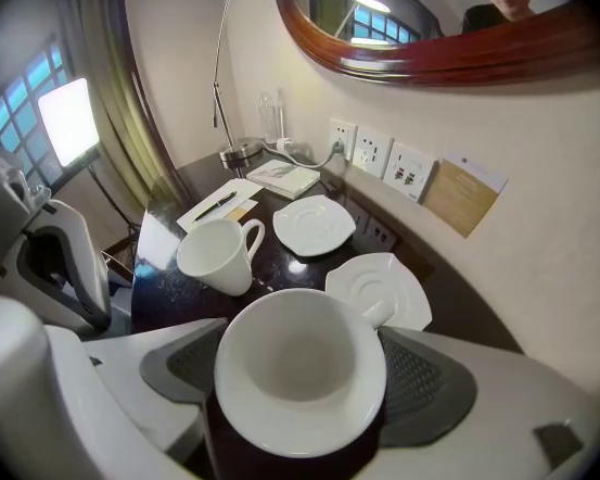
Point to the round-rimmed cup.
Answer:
(298, 363)

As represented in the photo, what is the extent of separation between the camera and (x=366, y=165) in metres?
0.34

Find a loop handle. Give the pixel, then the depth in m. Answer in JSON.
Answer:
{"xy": [262, 232], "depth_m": 0.232}

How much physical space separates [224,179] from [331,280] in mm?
437

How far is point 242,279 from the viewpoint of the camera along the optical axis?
0.20 m

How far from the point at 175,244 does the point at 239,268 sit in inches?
9.30

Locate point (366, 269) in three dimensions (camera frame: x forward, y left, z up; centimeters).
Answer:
(23.6, -10.0, -4.5)

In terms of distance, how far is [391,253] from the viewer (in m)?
0.24

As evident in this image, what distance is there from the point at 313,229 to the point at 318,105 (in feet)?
1.18

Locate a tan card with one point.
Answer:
[462,196]

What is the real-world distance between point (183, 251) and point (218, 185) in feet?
1.10

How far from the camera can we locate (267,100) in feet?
1.67

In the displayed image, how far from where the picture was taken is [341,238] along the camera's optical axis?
27.6cm

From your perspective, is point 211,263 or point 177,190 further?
point 177,190

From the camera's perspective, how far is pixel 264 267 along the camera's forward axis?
26.1 cm

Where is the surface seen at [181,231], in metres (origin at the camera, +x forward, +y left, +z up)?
(0.328, 0.272, 0.019)

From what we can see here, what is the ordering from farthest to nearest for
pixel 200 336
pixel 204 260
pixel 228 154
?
pixel 228 154, pixel 204 260, pixel 200 336

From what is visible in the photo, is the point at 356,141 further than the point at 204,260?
Yes

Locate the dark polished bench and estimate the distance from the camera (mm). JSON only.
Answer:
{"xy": [166, 291], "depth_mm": 236}

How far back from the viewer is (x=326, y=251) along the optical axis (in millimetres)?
261

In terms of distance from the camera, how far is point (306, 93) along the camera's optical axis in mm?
388
